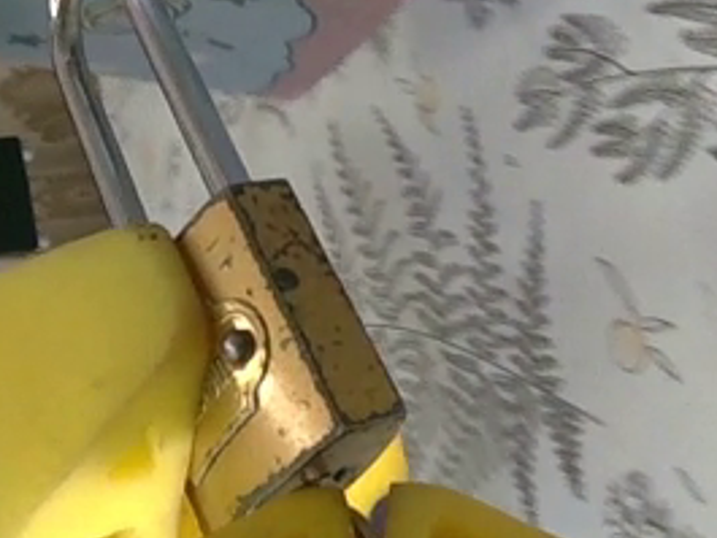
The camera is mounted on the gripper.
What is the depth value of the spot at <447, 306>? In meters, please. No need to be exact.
0.22 m

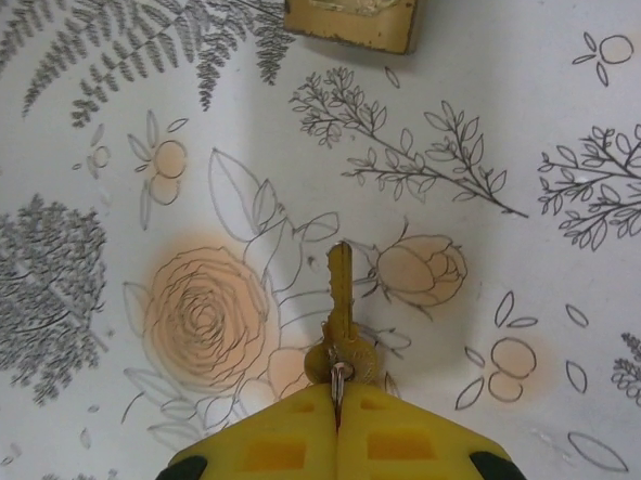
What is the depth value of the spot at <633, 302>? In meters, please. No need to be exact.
0.08 m

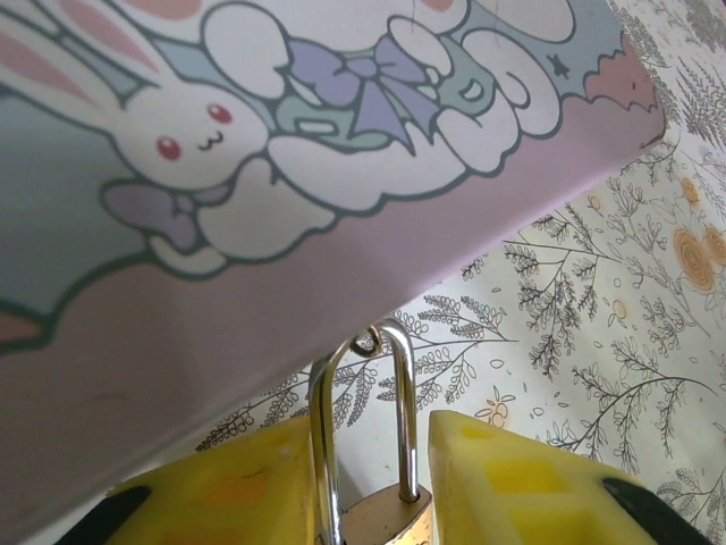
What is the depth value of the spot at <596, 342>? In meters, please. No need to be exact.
0.18 m

